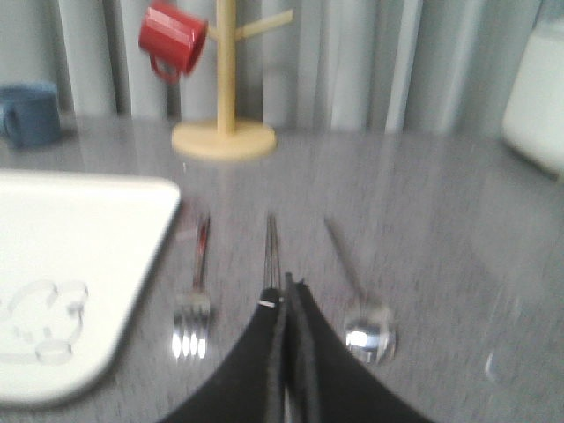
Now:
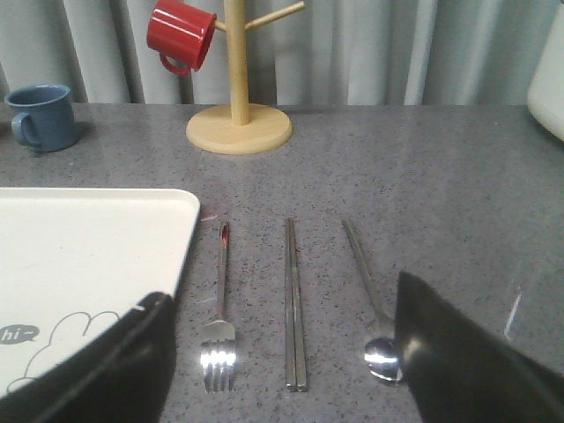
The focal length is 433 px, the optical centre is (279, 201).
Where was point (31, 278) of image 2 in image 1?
out of view
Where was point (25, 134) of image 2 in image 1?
[7, 128]
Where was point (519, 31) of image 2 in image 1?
[493, 65]
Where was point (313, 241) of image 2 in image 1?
[294, 234]
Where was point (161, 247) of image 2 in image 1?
[138, 232]
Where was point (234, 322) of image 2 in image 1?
[210, 298]
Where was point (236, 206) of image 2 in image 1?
[217, 203]
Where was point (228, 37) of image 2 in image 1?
[219, 45]
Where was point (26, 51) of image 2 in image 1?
[17, 59]
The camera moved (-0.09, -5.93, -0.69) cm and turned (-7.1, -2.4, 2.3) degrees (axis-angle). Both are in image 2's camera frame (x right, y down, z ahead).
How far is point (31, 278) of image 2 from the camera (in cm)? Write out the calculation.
Same point in image 1: out of view, so can't triangulate
Depth by eye ≈ 37.4 cm
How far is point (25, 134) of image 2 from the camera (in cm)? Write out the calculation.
Same point in image 1: (7, 128)
Lens distortion: small
Without the rotation = (7, 128) rotated by (7.1, 2.4, -2.3) degrees = (21, 85)
Parallax in y = 85 - 134 = -49 px
Pixels from centre = 85 - 201 = -116 px
Depth = (focal length · move down - pixels from centre · move ahead) / parallax = (433 · (-5.93) - (-116) · (-0.69)) / (-49) = (-2567.69 - 80.04) / (-49) = -2647.73 / (-49) = 54.0 cm
